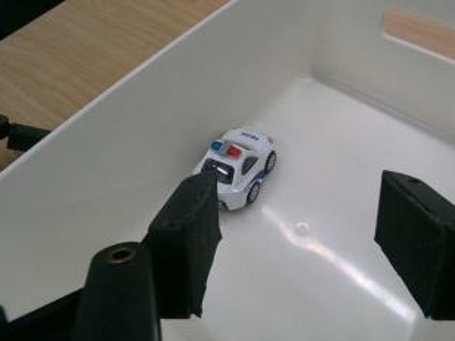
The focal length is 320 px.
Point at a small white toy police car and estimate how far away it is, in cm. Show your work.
Location: (240, 157)
Opposite edges: (208, 149), (261, 184)
Size in pixels = √((261 − 208)² + (184 − 149)²) = 64 px
Actual size ≈ 4.2 cm
Depth = focal length × actual size / size in pixels = 320 × 4.2 / 64 = 21.0 cm
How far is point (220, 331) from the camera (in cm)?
18.7
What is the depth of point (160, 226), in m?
0.069
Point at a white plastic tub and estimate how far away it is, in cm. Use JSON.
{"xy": [290, 68], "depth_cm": 26.0}
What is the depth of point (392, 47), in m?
0.219
